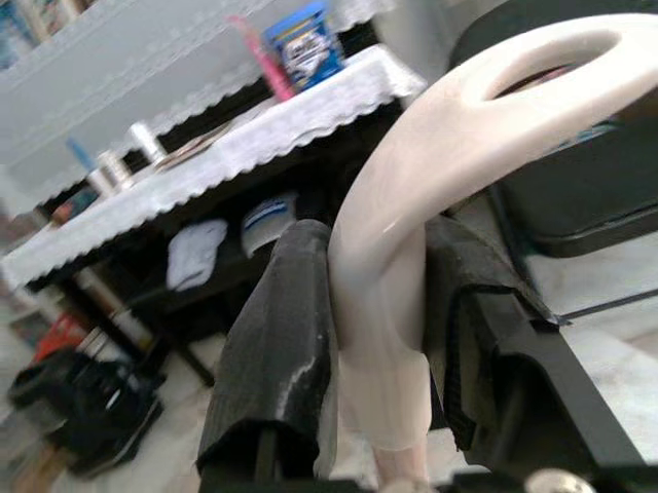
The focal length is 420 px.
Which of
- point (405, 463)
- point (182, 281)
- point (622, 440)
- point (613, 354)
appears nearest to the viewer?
point (622, 440)

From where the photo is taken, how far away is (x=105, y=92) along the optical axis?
4.329ft

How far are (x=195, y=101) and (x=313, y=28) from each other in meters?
0.48

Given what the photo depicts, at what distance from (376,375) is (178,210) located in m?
1.19

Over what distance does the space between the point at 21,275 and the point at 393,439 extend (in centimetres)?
162.1

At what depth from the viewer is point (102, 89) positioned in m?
1.31

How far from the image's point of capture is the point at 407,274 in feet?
0.23

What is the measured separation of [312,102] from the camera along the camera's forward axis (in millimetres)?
1022

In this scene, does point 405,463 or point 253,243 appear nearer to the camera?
point 405,463

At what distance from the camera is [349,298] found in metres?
0.08

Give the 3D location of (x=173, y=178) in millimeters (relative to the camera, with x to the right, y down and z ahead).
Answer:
(-429, -172, 1150)

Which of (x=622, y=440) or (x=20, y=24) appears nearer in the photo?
(x=622, y=440)

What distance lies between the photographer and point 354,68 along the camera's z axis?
100.4 centimetres

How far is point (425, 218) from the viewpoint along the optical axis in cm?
6.4

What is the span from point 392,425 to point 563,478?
0.04m

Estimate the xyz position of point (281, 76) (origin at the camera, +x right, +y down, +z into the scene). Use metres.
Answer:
(-0.122, -0.422, 1.071)

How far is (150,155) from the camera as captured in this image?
4.025ft

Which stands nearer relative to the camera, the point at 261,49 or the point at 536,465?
the point at 536,465

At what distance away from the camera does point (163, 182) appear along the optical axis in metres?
1.16

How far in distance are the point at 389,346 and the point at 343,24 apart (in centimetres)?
121.4

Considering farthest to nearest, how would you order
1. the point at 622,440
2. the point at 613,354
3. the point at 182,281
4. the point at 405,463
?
the point at 182,281, the point at 613,354, the point at 405,463, the point at 622,440

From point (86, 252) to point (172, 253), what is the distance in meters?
0.29

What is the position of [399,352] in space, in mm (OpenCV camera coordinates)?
(14, 23, 84)
